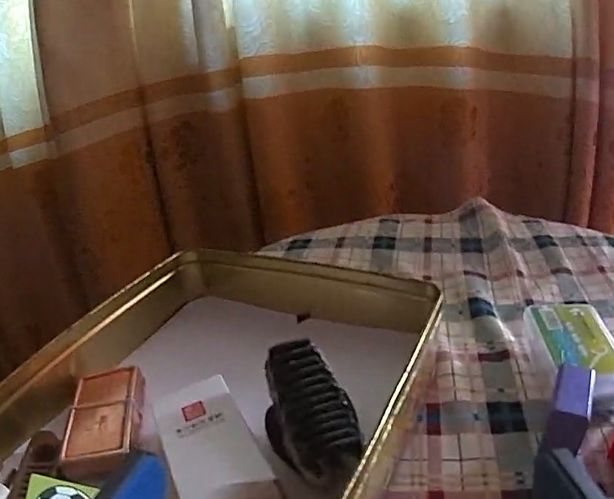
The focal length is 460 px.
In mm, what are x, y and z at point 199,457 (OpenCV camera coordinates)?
(-47, 86, 173)

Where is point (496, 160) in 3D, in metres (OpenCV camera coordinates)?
(0.302, -0.154, 0.681)

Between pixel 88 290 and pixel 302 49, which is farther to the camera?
pixel 88 290

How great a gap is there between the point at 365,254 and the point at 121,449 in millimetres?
274

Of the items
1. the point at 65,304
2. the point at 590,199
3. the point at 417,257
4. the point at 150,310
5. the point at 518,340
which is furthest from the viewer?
the point at 65,304

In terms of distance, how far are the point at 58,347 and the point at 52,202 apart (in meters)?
0.645

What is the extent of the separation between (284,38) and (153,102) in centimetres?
23.3

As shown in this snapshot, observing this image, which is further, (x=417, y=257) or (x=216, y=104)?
(x=216, y=104)

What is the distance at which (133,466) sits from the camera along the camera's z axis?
3.72 inches

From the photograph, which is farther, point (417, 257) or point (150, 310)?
point (417, 257)

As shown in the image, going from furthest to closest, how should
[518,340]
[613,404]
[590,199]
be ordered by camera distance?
[590,199]
[518,340]
[613,404]

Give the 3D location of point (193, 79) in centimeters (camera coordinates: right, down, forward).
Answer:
(-18.4, -27.8, 68.1)

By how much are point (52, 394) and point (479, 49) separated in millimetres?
680

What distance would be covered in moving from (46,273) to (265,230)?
485 millimetres

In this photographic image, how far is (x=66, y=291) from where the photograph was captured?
0.833 metres

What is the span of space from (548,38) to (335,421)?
66.2 centimetres

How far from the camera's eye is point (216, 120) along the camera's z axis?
68.0cm

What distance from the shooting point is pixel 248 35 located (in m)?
0.615

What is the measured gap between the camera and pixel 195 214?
2.529 ft

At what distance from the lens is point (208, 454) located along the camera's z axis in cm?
17.5

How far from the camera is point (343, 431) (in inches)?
6.36

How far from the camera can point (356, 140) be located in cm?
67.2

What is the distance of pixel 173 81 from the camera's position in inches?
27.00
